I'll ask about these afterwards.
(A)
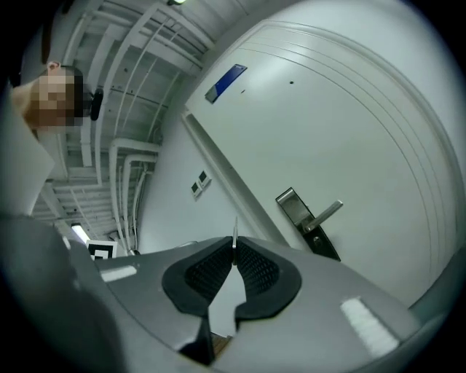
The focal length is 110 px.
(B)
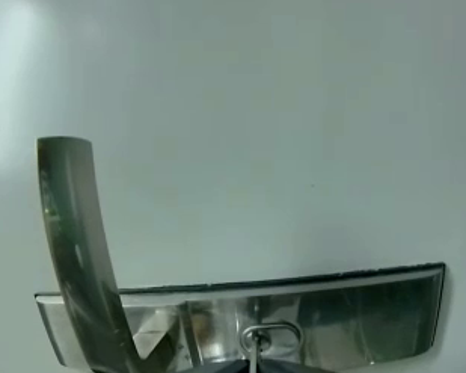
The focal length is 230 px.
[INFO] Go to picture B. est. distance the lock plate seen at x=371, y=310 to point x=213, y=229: 12 cm.
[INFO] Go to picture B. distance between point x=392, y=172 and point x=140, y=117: 16 cm.
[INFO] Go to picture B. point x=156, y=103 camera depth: 14 cm.
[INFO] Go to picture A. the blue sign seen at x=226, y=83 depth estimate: 47 cm.
